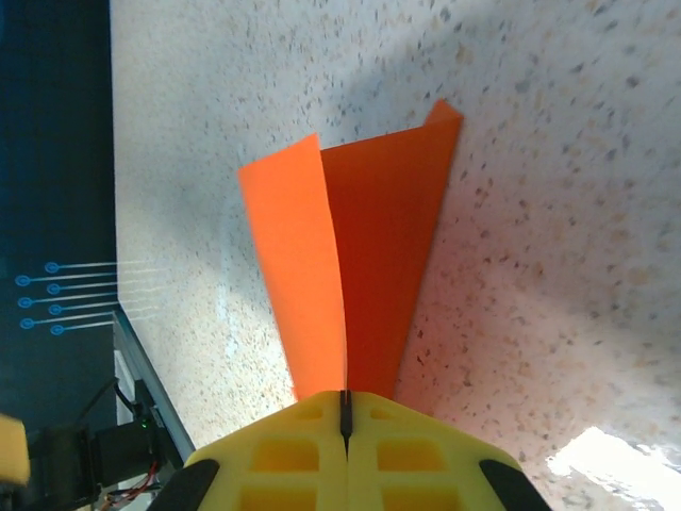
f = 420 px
Prompt: I need to know which of the spot at x=203, y=293 and the spot at x=438, y=289 is farther from the camera.
Response: The spot at x=203, y=293

Prompt: I need to know which of the spot at x=238, y=416 and the spot at x=20, y=258 is farther from the camera.
Response: The spot at x=20, y=258

Prompt: Camera distance of the spot at x=618, y=466? (in mm)
Response: 104mm

